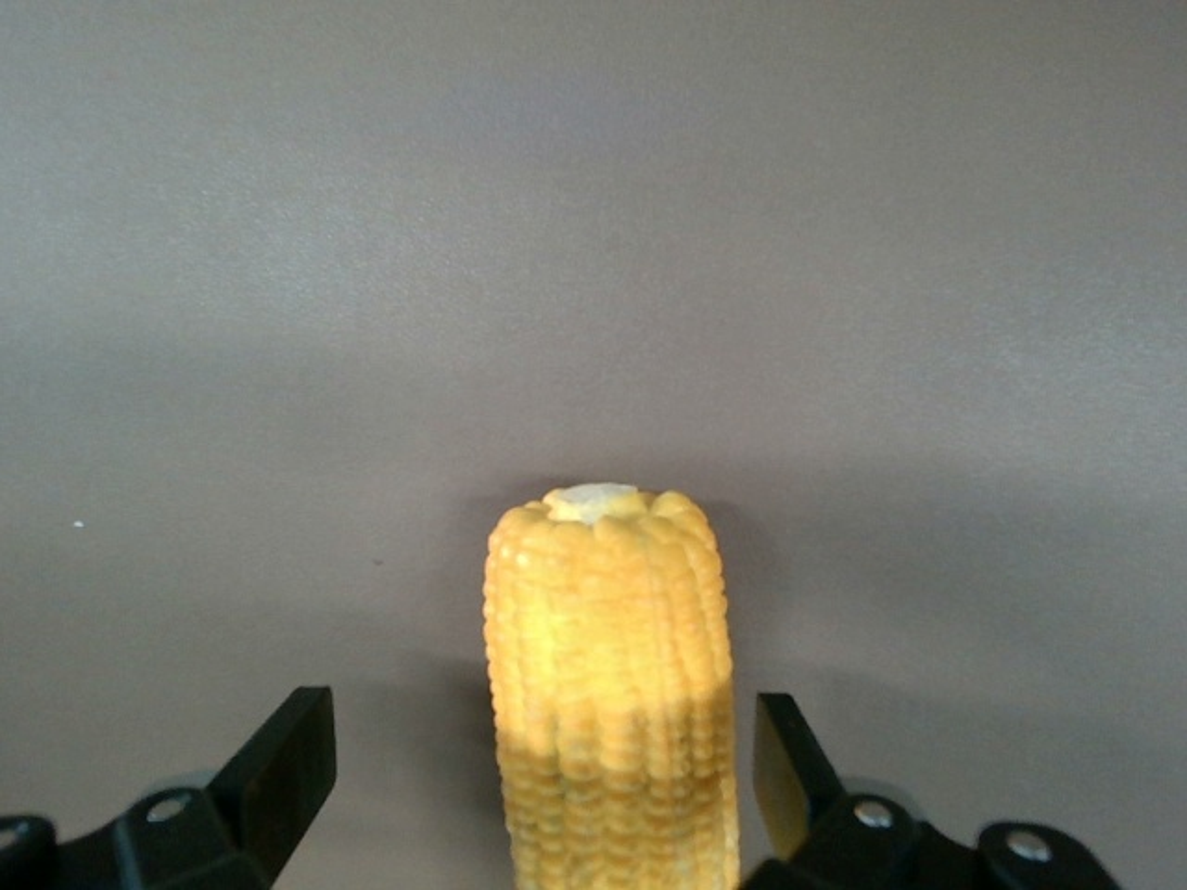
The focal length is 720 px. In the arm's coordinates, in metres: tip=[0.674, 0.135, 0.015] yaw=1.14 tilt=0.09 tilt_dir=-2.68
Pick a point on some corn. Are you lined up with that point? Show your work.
Corn: pixel (607, 686)
Spot straight below the gripper: (551, 709)
Gap right in the image ≈ 0.014 m
Gap up in the image ≈ 0.017 m
Image right, in the arm's axes = (cos(yaw), sin(yaw)) = (cos(1.14), sin(1.14)) = (0.418, 0.909)
Image up, in the arm's axes = (-sin(yaw), cos(yaw)) = (-0.909, 0.418)
Move = gap right × image right + gap up × image up = 0.014 × (0.418, 0.909) + 0.017 × (-0.909, 0.418) = (-0.010, 0.020) m
New position = tip + move = (0.674, 0.135) + (-0.010, 0.020) = (0.664, 0.155) m
Distance to move = √((-0.010)² + 0.020²) = 0.022 m
Lined up (within 0.02 m)? 0.022 ≥ 0.02, so no
